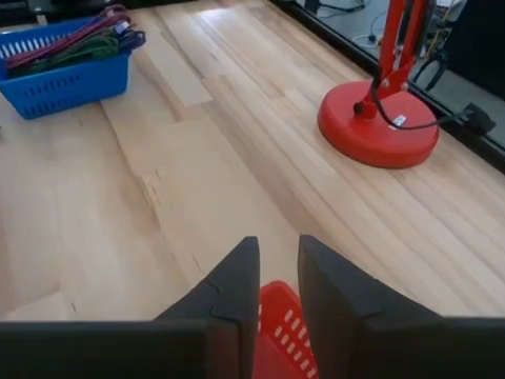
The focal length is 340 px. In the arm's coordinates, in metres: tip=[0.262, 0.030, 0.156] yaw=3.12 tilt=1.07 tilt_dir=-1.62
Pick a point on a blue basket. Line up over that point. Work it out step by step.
Blue basket: at (42, 94)
Spot straight below the gripper: (249, 377)
Offset right in the picture ≈ -0.237 m
Offset up in the picture ≈ 0.274 m
Picture right, in the arm's axes = (cos(yaw), sin(yaw)) = (cos(3.12), sin(3.12)) = (-1.000, 0.022)
Picture up, in the arm's axes = (-sin(yaw), cos(yaw)) = (-0.022, -1.000)
Move = offset right * picture right + offset up * picture up = -0.237 * (-1.000, 0.022) + 0.274 * (-0.022, -1.000) = (0.231, -0.279) m
Target = tip + move = (0.262, 0.030) + (0.231, -0.279) = (0.493, -0.249) m
Length of the move = sqrt(0.231^2 + (-0.279)^2) = 0.362 m
Lined up already (within 0.02 m)? 0.362 >= 0.02, so no
